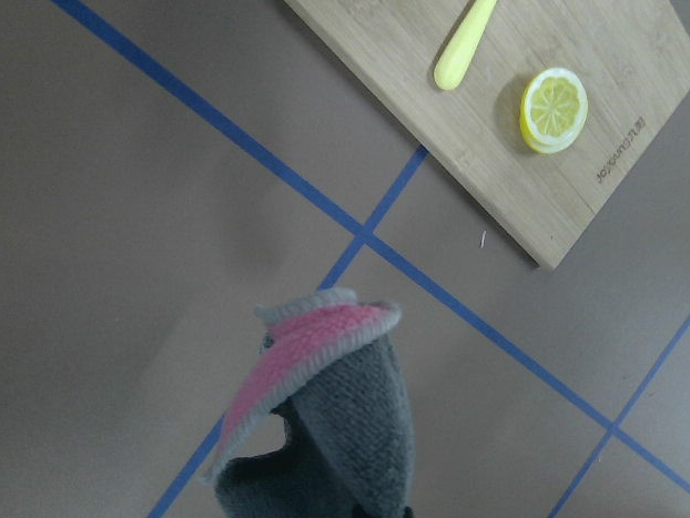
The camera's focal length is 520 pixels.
**For this image, determine the depth of the spot at [569, 415]. [millimeters] Tell me briefly.**
533 mm.

**From this vantage point, how far off is the spot at [261, 16] (millimeters)? Tell me briefly.**
It's about 328 mm away.

**Pick the nearer of the spot at [180, 88] and the spot at [369, 109]. Tell me briefly.**
That's the spot at [180, 88].

**How long would a straight line from the spot at [180, 88] to the spot at [369, 109] be (millimeters)? Tell me briefly.**
Looks like 131 mm.

